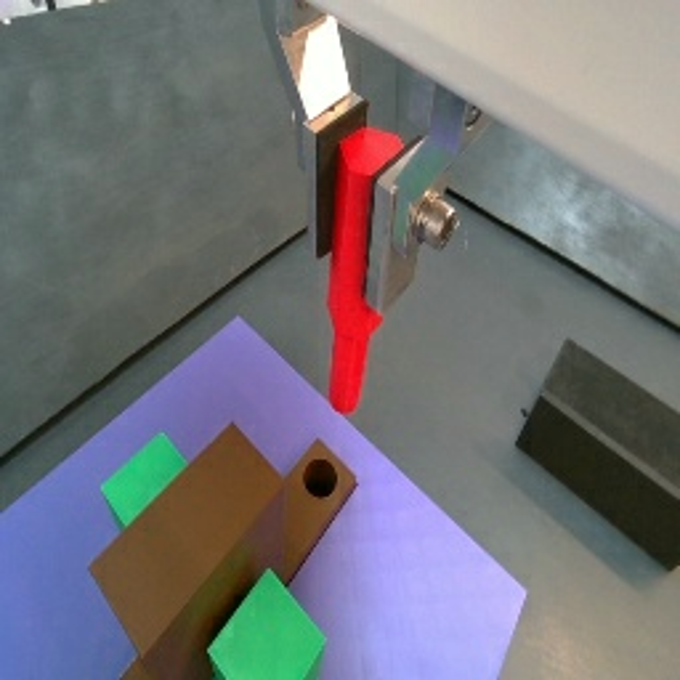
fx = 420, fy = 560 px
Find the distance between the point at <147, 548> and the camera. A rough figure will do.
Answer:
Close to 14 centimetres.
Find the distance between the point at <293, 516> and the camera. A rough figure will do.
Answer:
Close to 22 centimetres.
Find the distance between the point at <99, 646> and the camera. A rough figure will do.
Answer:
Close to 19 centimetres.
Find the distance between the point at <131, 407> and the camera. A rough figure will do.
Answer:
Close to 26 centimetres.
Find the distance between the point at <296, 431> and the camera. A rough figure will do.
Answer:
Close to 26 centimetres.
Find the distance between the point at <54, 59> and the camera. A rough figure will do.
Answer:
Close to 32 centimetres.
